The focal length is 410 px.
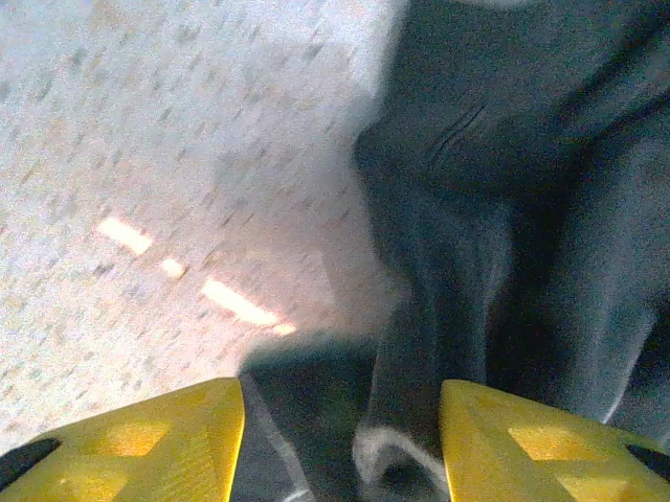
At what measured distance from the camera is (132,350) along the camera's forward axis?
0.148 meters

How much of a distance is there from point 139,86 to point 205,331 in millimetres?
83

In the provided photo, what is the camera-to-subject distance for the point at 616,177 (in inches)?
4.88

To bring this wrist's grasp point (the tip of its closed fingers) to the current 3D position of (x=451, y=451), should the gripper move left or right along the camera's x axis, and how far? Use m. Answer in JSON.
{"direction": "right", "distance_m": 0.023}

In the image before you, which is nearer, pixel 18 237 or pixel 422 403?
pixel 422 403

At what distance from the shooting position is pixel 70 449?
6.1 centimetres

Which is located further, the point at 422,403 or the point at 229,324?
the point at 229,324

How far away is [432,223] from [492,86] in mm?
46

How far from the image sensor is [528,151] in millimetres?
130

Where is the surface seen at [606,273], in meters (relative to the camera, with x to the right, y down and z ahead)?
(0.086, 0.007, 0.127)

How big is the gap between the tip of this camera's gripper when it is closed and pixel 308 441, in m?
0.075

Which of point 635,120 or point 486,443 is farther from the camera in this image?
point 635,120

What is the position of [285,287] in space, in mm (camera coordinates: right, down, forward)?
(-18, 13, 144)

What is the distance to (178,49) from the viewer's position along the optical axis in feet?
0.375

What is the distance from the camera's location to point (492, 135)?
12.9 cm

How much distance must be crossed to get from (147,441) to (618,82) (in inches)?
6.13

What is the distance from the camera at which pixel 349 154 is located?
129 mm

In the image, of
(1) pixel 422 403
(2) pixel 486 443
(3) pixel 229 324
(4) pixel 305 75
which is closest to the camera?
(2) pixel 486 443

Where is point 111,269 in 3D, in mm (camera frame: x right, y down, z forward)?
(-75, 6, 136)

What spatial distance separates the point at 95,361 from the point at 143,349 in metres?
0.019

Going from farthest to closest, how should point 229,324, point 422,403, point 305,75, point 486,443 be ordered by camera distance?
point 229,324
point 305,75
point 422,403
point 486,443

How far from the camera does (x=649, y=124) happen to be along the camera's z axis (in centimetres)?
12.3

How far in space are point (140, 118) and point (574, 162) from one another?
0.136 m

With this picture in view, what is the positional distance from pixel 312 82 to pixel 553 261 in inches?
3.75

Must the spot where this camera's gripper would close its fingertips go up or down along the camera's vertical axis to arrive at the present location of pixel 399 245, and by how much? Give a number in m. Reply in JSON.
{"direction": "up", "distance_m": 0.036}

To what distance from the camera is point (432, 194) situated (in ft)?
0.426

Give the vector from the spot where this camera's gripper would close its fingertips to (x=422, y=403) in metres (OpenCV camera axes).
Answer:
(0.020, 0.003, 0.006)
